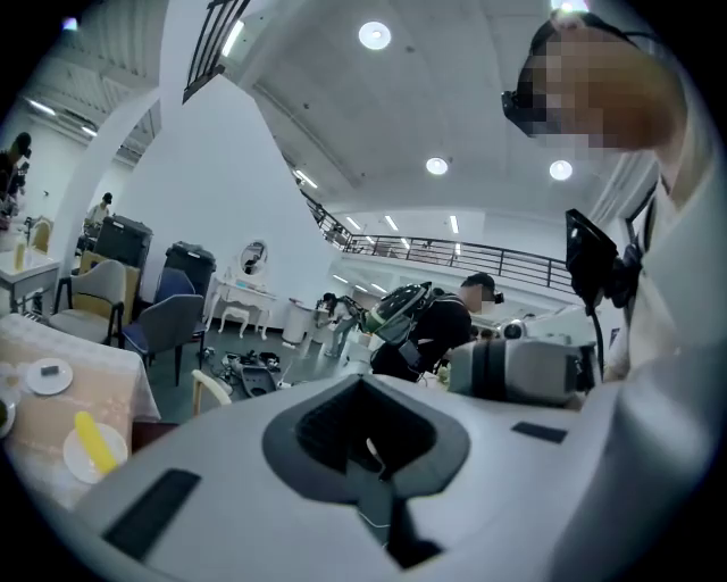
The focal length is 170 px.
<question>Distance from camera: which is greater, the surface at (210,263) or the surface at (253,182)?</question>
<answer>surface at (253,182)</answer>
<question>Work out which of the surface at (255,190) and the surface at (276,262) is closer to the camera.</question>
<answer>surface at (255,190)</answer>
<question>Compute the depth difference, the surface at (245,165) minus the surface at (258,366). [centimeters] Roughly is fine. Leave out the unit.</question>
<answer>50</answer>
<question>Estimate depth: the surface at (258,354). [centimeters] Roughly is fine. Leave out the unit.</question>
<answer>205</answer>
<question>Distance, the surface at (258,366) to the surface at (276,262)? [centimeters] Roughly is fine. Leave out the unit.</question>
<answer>195</answer>
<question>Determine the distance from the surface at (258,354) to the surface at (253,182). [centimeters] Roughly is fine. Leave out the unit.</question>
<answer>259</answer>
